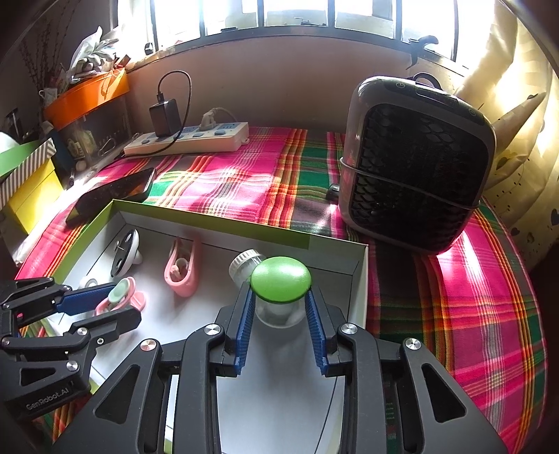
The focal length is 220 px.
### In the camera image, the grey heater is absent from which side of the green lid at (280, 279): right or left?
left

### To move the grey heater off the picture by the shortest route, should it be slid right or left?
right

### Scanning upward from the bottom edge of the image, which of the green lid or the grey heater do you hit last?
the grey heater

